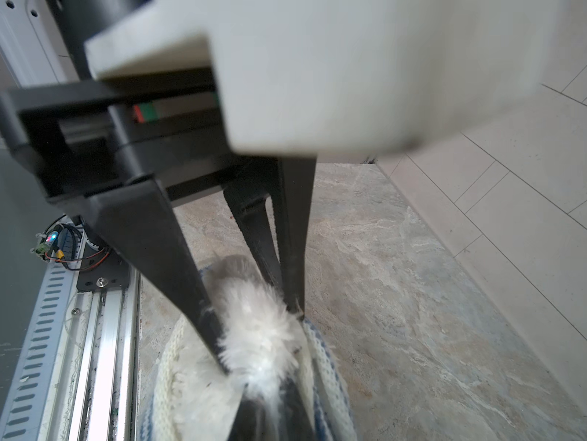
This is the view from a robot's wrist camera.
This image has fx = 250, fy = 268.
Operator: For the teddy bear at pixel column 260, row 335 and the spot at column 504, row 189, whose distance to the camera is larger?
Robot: The spot at column 504, row 189.
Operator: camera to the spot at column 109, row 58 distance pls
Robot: About 2.2 inches.
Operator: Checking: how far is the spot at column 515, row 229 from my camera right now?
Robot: About 23.0 inches.
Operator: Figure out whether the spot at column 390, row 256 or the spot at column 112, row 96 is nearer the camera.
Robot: The spot at column 112, row 96.
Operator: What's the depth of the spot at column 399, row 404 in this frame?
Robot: About 15.1 inches.
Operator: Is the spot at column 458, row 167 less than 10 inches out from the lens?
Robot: Nope.
